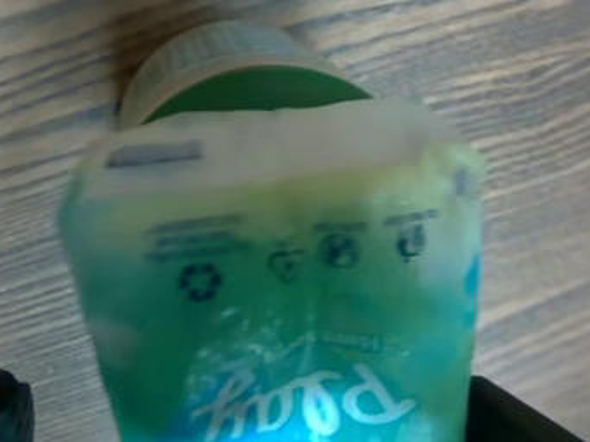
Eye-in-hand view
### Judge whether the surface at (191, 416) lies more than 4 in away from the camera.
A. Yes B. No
B

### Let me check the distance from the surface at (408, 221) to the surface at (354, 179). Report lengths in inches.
0.3 in.

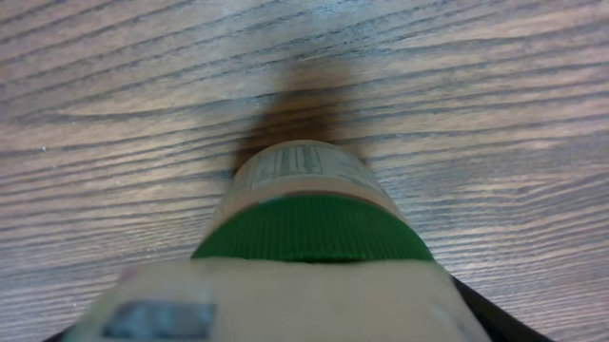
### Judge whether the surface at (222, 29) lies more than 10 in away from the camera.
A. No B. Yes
A

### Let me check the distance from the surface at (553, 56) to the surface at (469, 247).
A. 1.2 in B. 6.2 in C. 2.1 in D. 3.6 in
D

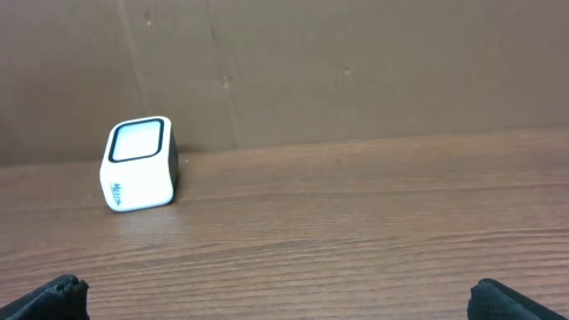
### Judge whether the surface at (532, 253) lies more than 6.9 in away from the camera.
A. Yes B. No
A

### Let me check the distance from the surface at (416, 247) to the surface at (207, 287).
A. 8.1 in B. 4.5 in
A

